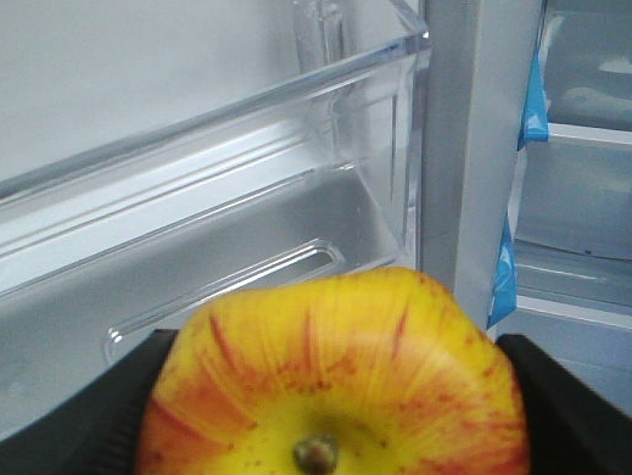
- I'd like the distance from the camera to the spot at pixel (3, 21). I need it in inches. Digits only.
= 9.4
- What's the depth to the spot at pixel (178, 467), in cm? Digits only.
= 8.9
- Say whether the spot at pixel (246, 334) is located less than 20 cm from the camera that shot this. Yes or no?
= Yes
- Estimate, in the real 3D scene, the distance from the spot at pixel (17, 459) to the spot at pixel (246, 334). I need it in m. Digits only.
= 0.033
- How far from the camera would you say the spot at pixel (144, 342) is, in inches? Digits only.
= 4.3
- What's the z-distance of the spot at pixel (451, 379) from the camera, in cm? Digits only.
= 8.9
